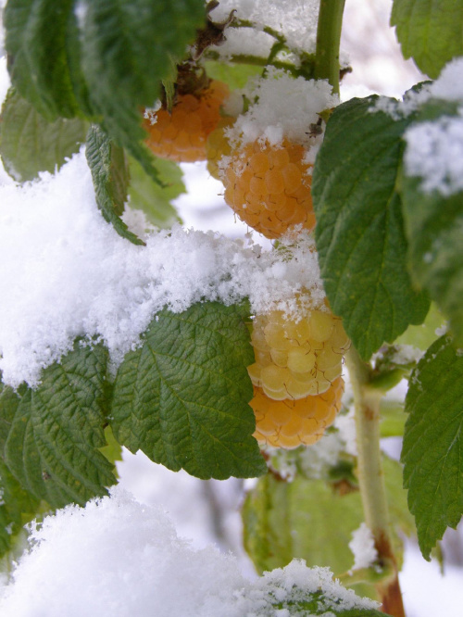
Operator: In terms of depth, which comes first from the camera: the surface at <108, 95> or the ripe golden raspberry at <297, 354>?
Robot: The surface at <108, 95>.
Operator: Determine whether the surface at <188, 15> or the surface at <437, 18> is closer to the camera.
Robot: The surface at <188, 15>.
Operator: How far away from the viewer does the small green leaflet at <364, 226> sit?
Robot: 176 millimetres.
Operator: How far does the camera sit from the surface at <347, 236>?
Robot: 176 millimetres.
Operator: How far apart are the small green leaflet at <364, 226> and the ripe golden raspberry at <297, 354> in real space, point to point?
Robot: 37 millimetres.
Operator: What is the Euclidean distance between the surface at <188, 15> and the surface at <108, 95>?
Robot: 19 millimetres.
